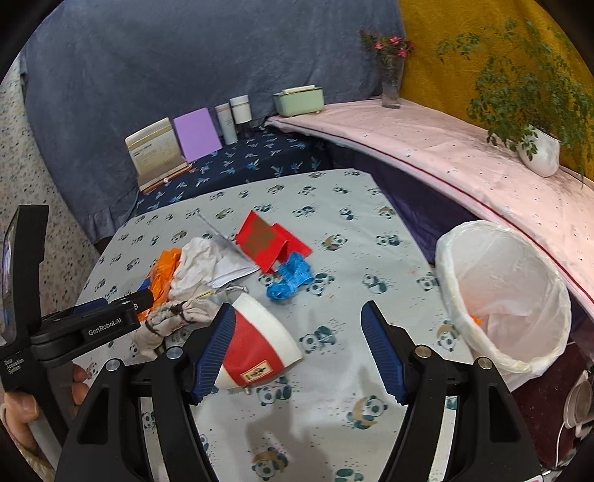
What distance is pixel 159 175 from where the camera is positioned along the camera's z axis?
2.329 feet

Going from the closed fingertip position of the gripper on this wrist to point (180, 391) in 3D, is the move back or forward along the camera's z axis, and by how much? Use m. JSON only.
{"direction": "back", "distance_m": 0.073}

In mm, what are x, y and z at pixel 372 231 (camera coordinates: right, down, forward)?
(111, -27, 331)

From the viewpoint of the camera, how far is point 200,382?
0.06 metres

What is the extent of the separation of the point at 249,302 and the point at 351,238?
17.5 centimetres

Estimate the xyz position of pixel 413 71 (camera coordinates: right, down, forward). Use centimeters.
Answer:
(56.7, -88.2, 77.7)

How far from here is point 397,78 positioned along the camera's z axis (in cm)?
81.6

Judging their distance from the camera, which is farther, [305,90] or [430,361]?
[305,90]

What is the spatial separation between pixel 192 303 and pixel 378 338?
0.19 metres

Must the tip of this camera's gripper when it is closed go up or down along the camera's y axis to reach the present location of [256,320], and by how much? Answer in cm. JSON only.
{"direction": "down", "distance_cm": 3.1}

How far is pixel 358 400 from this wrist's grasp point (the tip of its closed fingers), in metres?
0.12

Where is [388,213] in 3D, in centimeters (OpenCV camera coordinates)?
(15.0, -6.0, 36.0)

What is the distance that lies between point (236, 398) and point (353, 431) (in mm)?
116

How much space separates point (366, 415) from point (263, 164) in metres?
0.71

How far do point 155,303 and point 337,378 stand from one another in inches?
9.81

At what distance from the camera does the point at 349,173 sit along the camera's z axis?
18.95 inches

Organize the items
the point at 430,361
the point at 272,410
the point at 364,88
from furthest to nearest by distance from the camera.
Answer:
the point at 364,88
the point at 272,410
the point at 430,361

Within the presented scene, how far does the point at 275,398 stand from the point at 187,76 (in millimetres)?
1066

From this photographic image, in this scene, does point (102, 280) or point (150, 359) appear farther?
point (102, 280)

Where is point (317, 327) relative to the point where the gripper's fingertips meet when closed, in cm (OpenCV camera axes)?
(2.0, 4.7, 10.6)

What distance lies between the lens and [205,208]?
1.517 feet

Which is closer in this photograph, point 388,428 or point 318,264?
point 388,428

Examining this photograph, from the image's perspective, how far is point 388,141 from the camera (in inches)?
19.02

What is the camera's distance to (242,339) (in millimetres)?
197

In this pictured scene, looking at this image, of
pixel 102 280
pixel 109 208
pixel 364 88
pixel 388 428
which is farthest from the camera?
pixel 364 88

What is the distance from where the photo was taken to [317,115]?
81.8cm

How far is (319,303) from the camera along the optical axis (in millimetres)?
257
